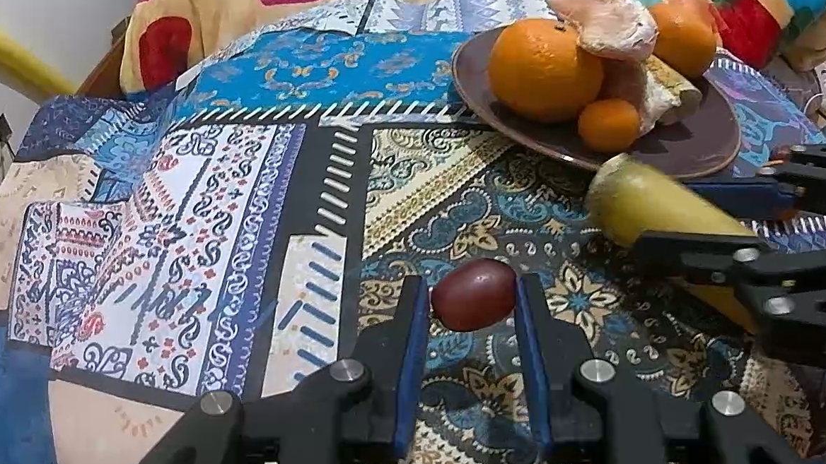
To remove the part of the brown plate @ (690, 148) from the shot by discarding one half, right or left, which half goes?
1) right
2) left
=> 1) right
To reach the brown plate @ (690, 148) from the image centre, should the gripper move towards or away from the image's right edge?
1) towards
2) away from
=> 1) towards
